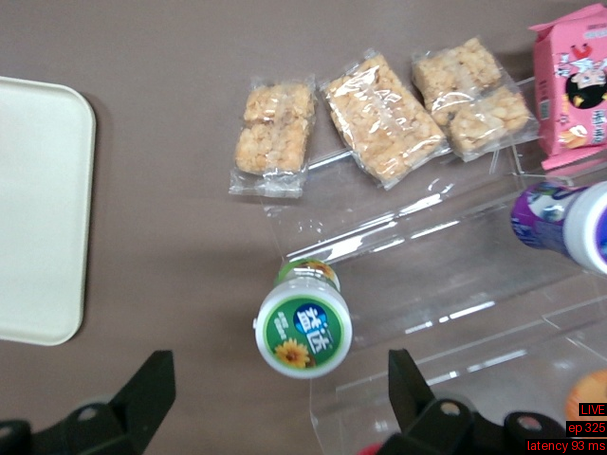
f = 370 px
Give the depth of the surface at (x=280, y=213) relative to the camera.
14.6 in

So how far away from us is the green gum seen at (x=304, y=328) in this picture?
8.1 in

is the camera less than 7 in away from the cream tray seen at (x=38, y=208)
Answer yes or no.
No

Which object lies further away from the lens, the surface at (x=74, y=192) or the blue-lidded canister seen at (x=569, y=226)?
The surface at (x=74, y=192)

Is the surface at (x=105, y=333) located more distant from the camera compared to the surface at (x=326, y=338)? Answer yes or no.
Yes

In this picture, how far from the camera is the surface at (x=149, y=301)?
15.1 in

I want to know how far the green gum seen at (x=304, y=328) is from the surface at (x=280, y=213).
7.1 in

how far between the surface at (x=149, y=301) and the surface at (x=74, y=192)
5.4 in

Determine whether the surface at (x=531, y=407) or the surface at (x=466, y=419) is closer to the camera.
The surface at (x=466, y=419)

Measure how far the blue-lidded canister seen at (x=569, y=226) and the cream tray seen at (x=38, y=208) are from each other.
18.1 in

